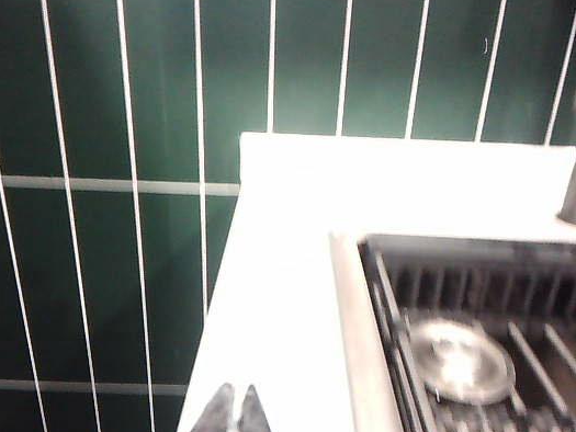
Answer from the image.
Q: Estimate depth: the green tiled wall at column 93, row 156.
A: approx. 0.566 m
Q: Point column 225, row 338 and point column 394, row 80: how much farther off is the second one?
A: approx. 0.217 m
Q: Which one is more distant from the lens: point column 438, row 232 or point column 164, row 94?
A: point column 164, row 94
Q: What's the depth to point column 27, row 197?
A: approx. 0.586 m
